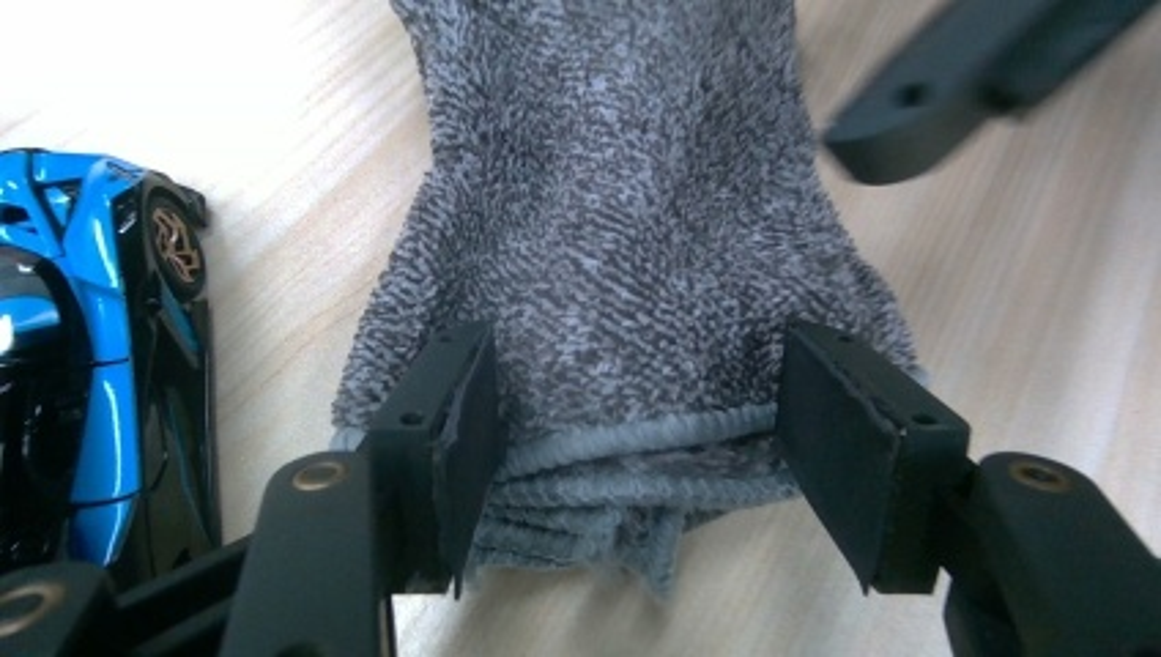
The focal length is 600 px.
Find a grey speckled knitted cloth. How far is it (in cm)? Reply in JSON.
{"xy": [622, 228], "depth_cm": 10.0}
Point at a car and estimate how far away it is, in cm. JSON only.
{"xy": [108, 359], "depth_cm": 10.5}
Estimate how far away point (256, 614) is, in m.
0.046
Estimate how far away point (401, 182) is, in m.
0.154
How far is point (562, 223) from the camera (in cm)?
10.2
